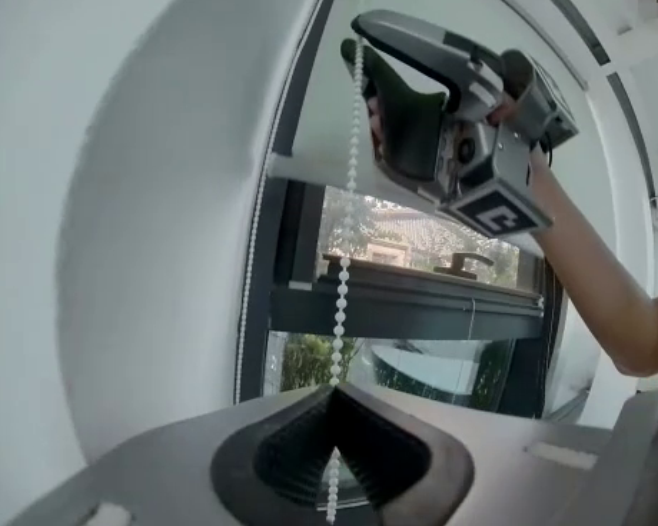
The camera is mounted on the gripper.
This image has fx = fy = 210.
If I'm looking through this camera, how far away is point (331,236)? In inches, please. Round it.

13

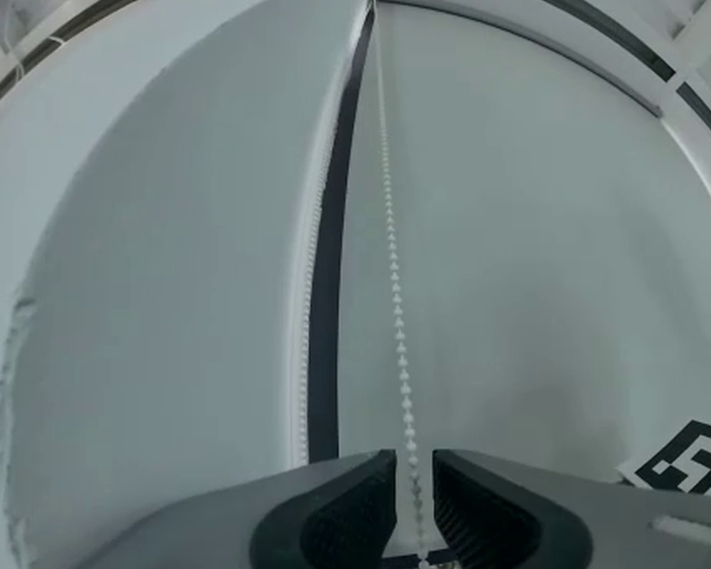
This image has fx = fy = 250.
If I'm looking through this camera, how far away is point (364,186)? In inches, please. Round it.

11

